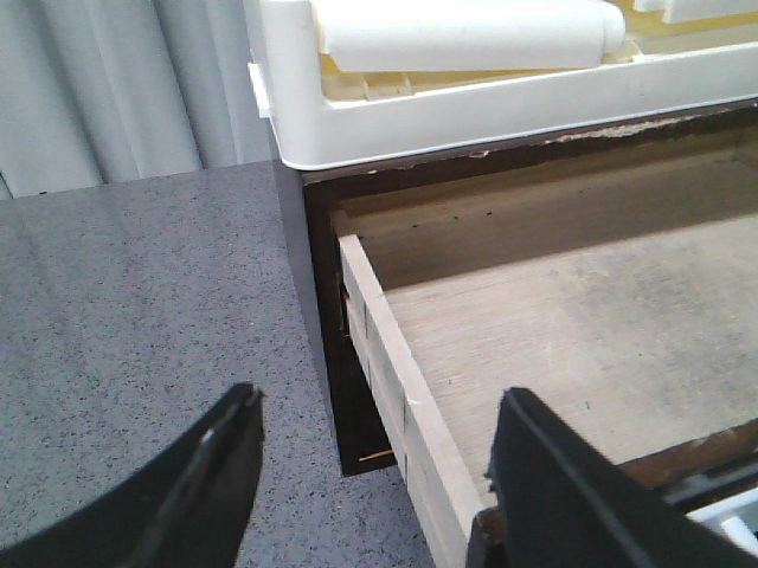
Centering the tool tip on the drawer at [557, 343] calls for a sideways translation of 91 mm to the right.
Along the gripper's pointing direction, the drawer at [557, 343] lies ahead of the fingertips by 161 mm.
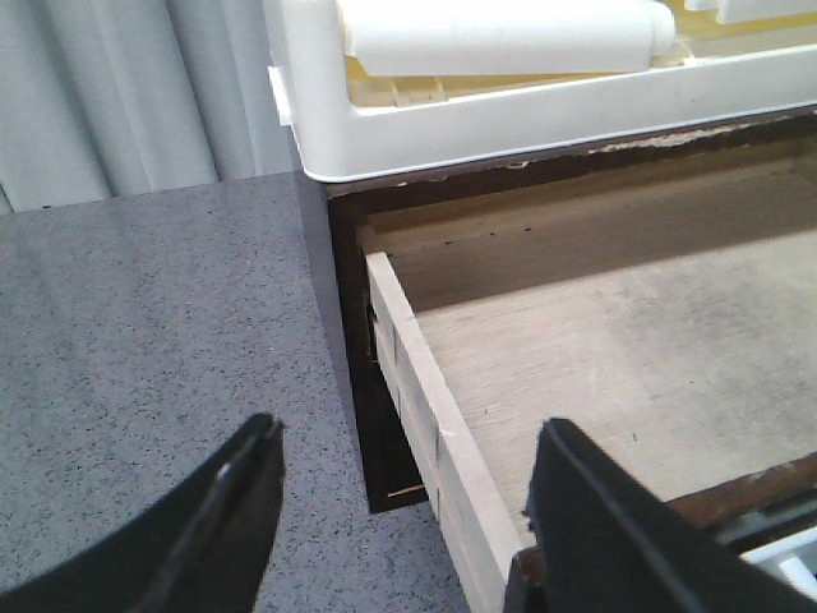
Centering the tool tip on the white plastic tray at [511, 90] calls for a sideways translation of 46 mm to the right.
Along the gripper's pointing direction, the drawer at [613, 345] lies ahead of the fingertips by 176 mm.
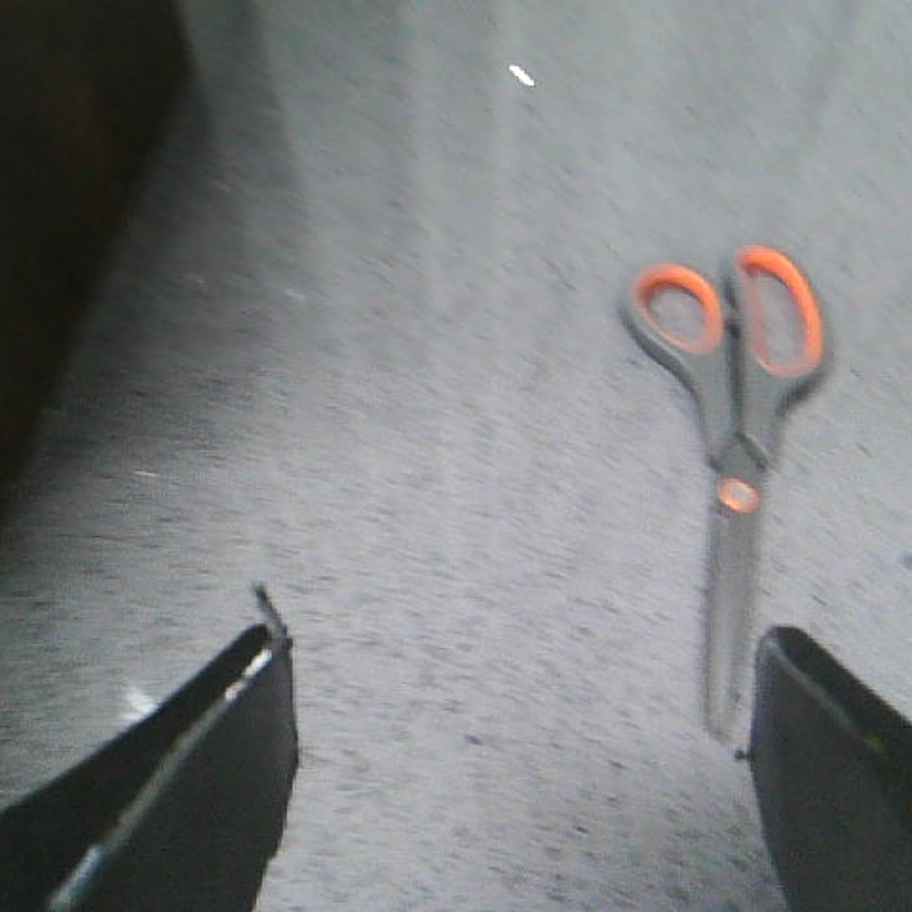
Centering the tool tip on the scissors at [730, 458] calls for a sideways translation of 70 mm to the right.
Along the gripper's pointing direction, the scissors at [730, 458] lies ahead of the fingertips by 204 mm.
